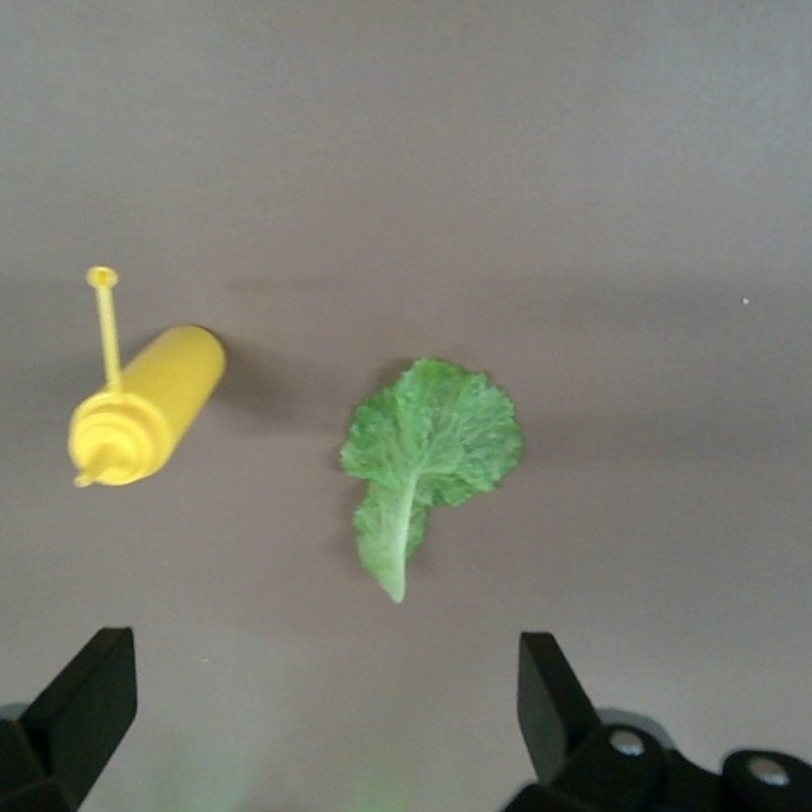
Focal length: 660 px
**What's the approach-axis offset to the leaf at pixel (433,440) from the fingertips?**
28.7 cm

**Give me the in-plane correction for aiming the gripper at the leaf at pixel (433,440).**
Right 5.3 cm / up 0.5 cm

